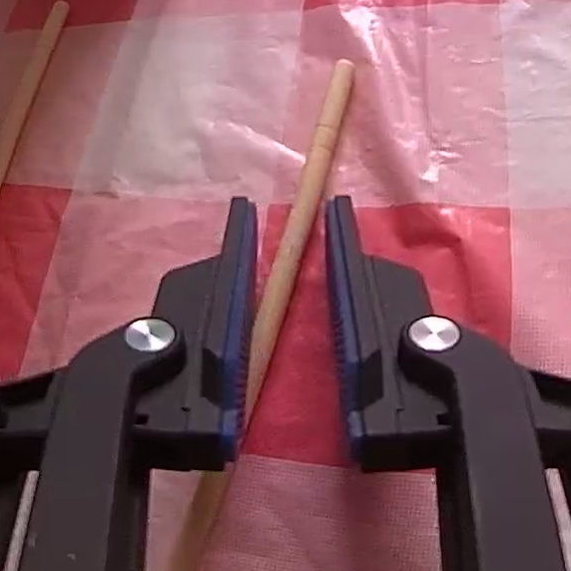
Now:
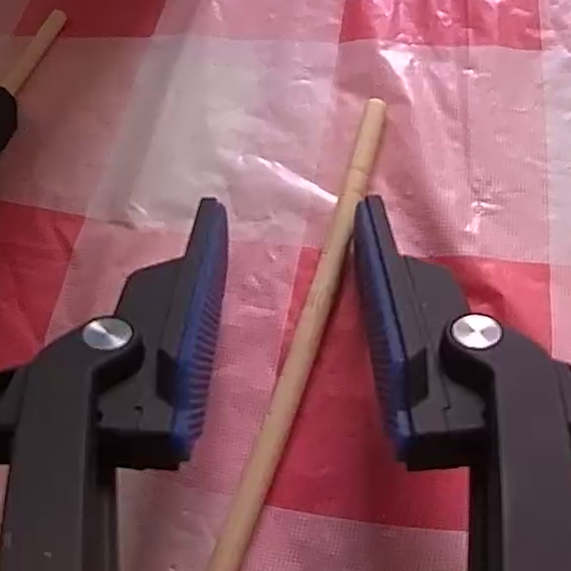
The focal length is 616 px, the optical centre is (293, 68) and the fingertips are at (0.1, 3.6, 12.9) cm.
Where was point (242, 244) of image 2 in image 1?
[213, 205]
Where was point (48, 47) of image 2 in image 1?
[56, 41]
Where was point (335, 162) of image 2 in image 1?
[301, 121]
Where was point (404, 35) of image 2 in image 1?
out of view
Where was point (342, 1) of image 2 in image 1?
out of view
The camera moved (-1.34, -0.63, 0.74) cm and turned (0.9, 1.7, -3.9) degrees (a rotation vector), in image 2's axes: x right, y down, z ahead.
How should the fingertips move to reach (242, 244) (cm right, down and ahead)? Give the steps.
Match in image 1: (213, 205)
Lens distortion: small
With the camera's turn undone = (213, 205) rotated by (-0.9, -1.7, 3.9) degrees = (184, 209)
Shift in x = 184 − 242 = -58 px
Pixels from centre = 184 − 293 = -109 px
Depth = (focal length × move right − pixels from centre × move ahead) / shift = (616 × (-1.34) − (-109) × 0.74) / (-58) = (-825.44 − (-80.66)) / (-58) = -744.78 / (-58) = 12.8 cm
Right of the camera = (x − centre x) × depth / focal length = (242 − 293) × 12.8 / 616 = -1.1 cm
Down from the camera = (y − centre y) × depth / focal length = (244 − 68) × 12.8 / 616 = 3.7 cm
From the fingertips = (right, down, depth) − fingertips = (-1.1, 3.7, 12.8) − (0.1, 3.6, 12.9) = (-1.2, 0.1, -0.1) cm
Between the fingers? yes
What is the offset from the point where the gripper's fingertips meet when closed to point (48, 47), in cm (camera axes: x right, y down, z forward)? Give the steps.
Match in image 1: (56, 41)
Lens distortion: too large to triangulate
Estimated depth ≈ 18.2 cm
Right of the camera ≈ -7.7 cm
Down from the camera ≈ -0.7 cm
From the fingertips = (right, down, depth) − fingertips = (-7.7, -0.7, 18.2) − (0.1, 3.6, 12.9) = (-7.8, -4.3, 5.3) cm
Between the fingers? no
